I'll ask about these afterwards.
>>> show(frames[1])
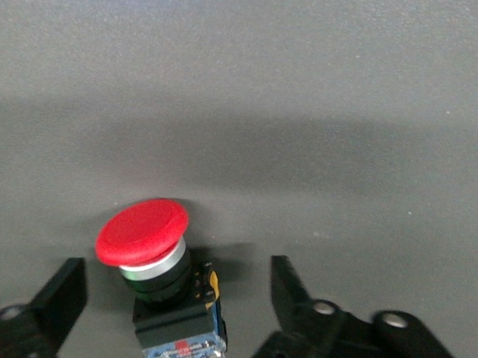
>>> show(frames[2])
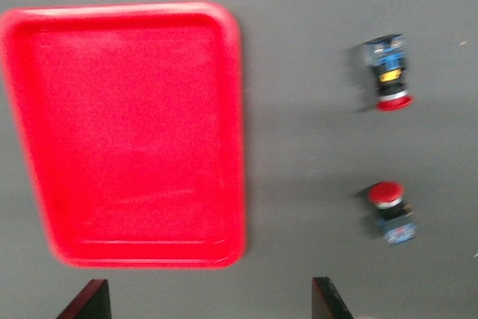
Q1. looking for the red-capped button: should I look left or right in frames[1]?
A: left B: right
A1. A

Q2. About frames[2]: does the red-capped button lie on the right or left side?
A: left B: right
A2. B

